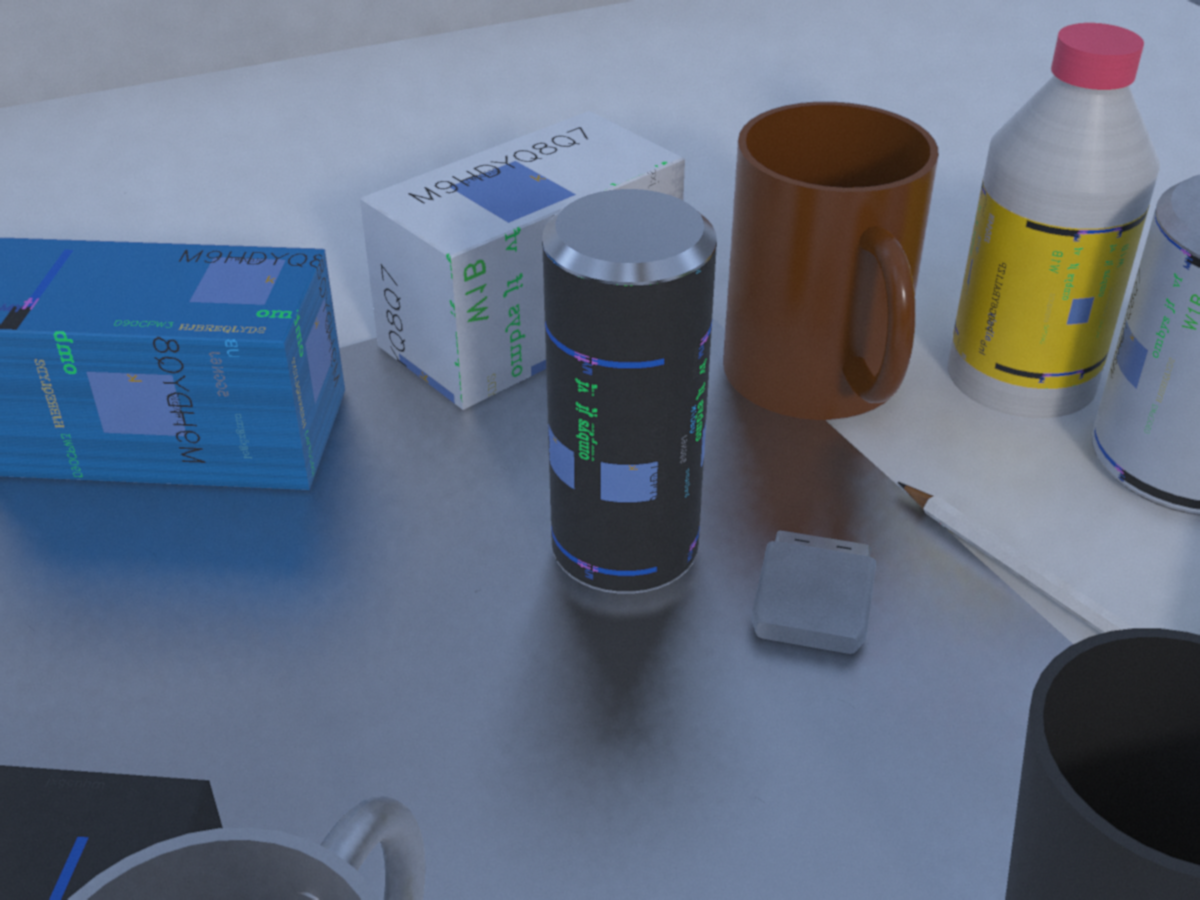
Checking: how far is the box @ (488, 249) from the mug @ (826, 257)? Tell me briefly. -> About 129mm.
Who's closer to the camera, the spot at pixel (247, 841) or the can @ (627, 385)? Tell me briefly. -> The spot at pixel (247, 841), by the look of it.
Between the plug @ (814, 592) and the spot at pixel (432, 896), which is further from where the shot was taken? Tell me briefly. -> Probably the plug @ (814, 592).
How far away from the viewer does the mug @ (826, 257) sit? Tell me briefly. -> 513mm from the camera.
